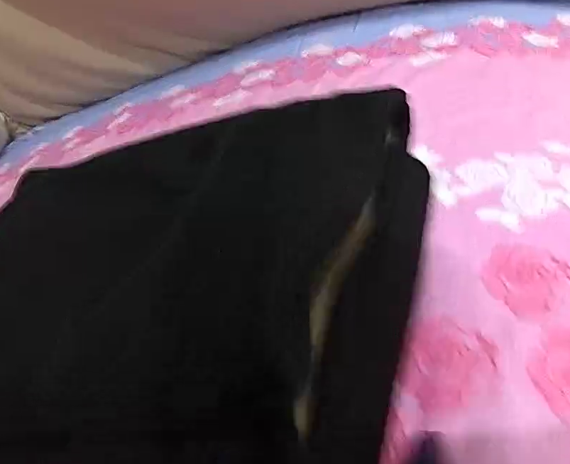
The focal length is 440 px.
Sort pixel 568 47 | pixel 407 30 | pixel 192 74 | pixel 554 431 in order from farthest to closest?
pixel 192 74 > pixel 407 30 > pixel 568 47 > pixel 554 431

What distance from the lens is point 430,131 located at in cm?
25.7

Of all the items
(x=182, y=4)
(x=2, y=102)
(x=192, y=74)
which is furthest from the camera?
(x=2, y=102)

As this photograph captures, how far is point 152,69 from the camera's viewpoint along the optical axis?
2.075 ft

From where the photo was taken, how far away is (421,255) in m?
0.177

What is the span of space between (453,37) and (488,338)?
37.7 cm

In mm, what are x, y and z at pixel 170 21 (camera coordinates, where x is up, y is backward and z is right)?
(293, -541, -159)

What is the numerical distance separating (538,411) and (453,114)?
209 millimetres

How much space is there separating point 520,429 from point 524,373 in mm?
20

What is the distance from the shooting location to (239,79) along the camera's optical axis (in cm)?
48.2

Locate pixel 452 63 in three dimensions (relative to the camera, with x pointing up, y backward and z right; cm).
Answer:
(15.5, -34.9, 13.8)

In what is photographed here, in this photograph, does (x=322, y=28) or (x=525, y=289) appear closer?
(x=525, y=289)

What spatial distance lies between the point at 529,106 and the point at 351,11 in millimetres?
346

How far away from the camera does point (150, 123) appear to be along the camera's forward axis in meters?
0.468

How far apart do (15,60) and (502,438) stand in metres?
0.822

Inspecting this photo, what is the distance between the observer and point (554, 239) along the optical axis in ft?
0.527

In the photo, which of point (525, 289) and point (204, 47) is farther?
point (204, 47)

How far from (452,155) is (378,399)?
16.2cm

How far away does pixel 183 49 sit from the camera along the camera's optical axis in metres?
0.593

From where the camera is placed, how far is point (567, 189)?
0.182 metres

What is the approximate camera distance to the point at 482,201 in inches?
7.56

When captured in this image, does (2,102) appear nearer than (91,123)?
No

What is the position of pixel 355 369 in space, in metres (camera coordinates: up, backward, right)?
(-0.037, -0.114, 0.019)
